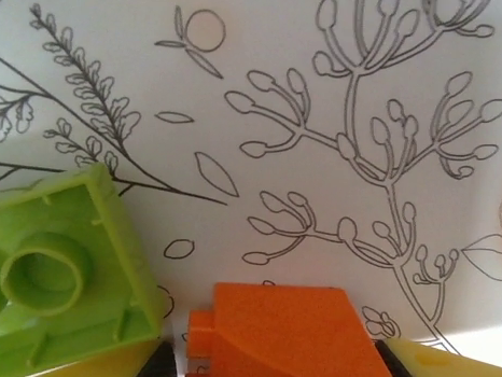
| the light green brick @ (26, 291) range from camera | 0.077 m. |
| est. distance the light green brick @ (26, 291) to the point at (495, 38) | 0.099 m. |
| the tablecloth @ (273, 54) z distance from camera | 0.076 m. |
